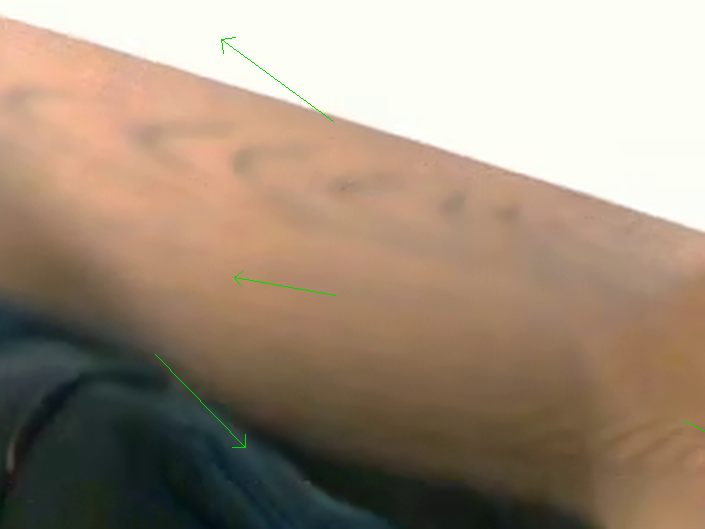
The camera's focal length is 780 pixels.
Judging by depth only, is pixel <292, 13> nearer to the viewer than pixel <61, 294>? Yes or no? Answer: no
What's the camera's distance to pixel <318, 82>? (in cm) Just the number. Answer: 77.6
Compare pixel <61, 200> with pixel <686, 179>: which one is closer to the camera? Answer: pixel <61, 200>
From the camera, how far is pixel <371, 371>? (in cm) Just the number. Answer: 68.5
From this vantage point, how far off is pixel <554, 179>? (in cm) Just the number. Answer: 95.4
